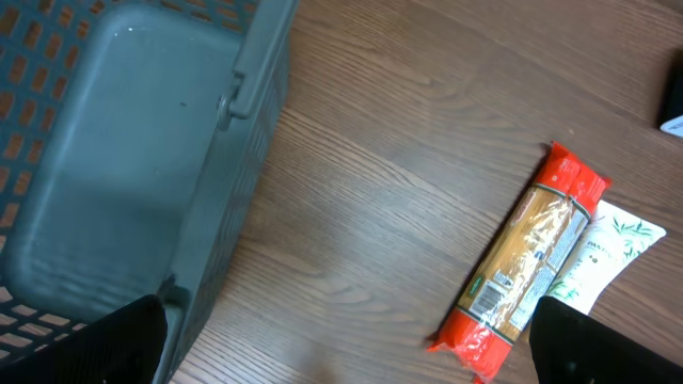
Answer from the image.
Give me the in-plane correction for aiming the gripper at the basket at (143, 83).
241 mm to the left and 8 mm up, roughly.
By how much should the gripper move forward to bring its tips level with the basket?
About 360 mm along the axis.
